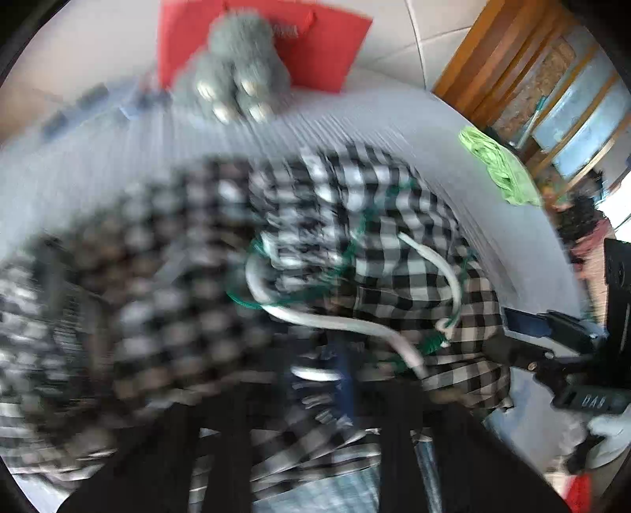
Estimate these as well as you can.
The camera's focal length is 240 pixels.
Distance of point column 140, row 337 from the lens?
a. 9.8 cm
b. 15.3 cm
Answer: a. 9.8 cm
Distance of point column 452, row 155 from the lens?
a. 28.7 cm
b. 17.6 cm
Answer: a. 28.7 cm
Distance of point column 354, row 90 from the lens?
a. 56.4 cm
b. 29.9 cm
c. 106.3 cm
Answer: b. 29.9 cm
